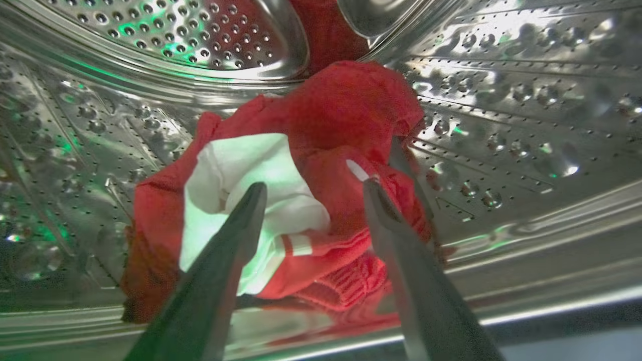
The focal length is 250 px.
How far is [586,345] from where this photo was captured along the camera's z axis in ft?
0.28

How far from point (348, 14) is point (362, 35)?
0.106ft

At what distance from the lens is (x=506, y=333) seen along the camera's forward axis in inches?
3.97

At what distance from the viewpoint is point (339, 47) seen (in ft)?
1.05

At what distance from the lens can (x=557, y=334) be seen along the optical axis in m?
0.09

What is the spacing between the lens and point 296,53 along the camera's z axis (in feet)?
1.04

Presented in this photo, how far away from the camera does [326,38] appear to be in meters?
0.31

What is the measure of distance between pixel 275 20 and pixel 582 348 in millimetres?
350

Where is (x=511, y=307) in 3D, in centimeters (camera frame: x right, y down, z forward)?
(8.4, 5.8, 10.4)

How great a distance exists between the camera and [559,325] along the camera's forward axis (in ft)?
0.30

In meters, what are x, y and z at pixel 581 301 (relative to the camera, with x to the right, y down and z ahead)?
(0.102, 0.050, 0.090)

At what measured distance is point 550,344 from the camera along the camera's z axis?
3.59 inches

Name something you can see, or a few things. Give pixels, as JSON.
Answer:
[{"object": "red-and-white clothes", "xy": [351, 111]}, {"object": "steel drum", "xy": [501, 100]}]
